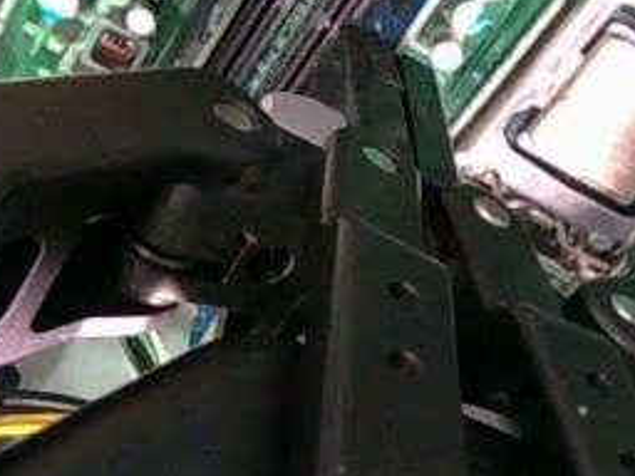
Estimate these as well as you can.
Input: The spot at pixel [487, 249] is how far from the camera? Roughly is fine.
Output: Roughly 12 cm.
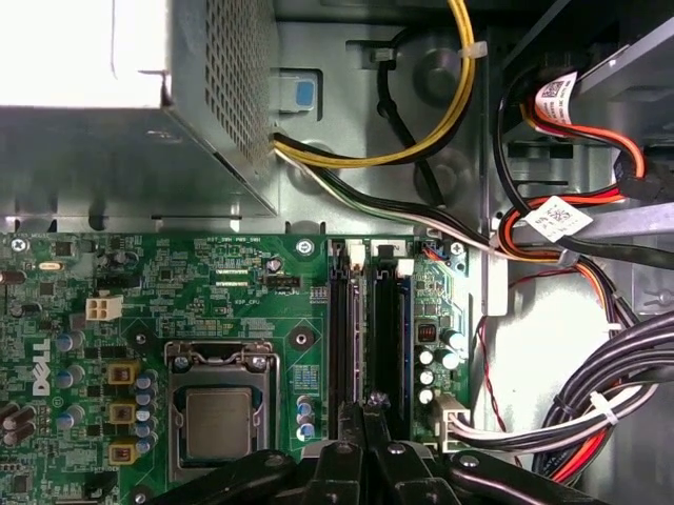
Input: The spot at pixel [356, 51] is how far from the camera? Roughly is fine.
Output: Roughly 21 cm.
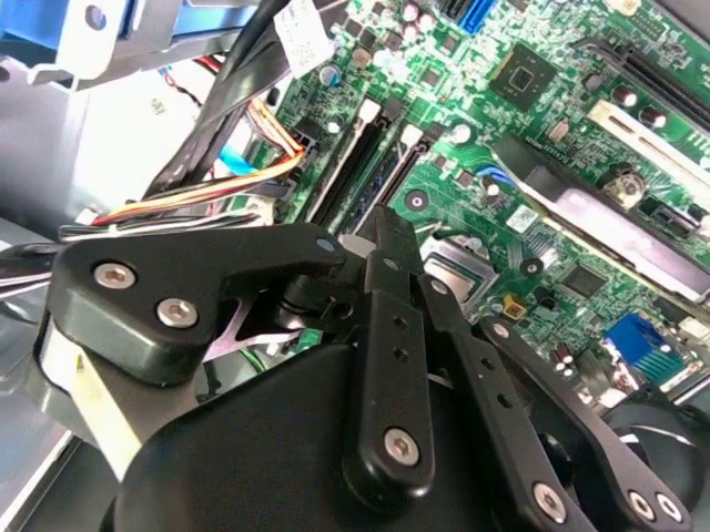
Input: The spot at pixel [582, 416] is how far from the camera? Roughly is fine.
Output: Roughly 10 cm.
